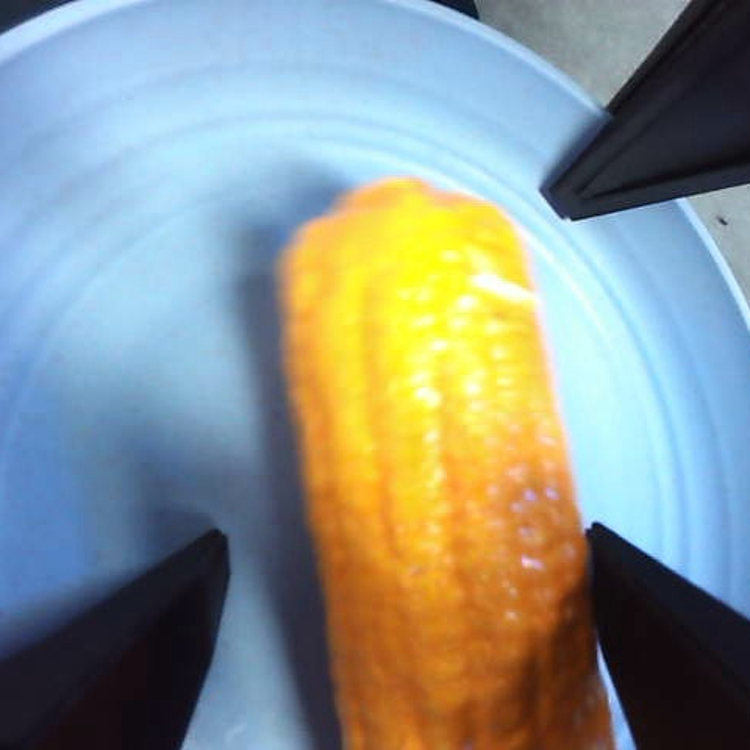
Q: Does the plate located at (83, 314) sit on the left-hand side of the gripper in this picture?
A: Yes
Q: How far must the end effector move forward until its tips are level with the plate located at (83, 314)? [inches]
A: Estimated 1.0 in.
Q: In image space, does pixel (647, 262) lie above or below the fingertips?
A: Pixel (647, 262) appears above the fingertips in the photo.
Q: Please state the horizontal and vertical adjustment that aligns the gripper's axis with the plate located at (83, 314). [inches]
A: Shift 2.4 in to the left and 1.4 in up.
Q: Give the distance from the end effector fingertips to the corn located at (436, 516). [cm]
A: I estimate 2.1 cm.
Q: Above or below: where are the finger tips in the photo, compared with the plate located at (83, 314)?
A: The finger tips appear below the plate located at (83, 314) in the photo.
